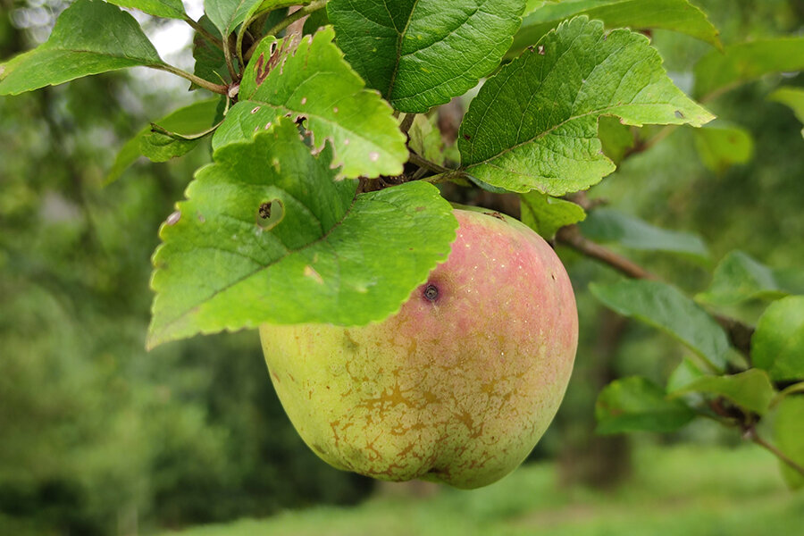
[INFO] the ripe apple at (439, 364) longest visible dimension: 7.3 cm
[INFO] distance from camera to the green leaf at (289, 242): 22.3 cm
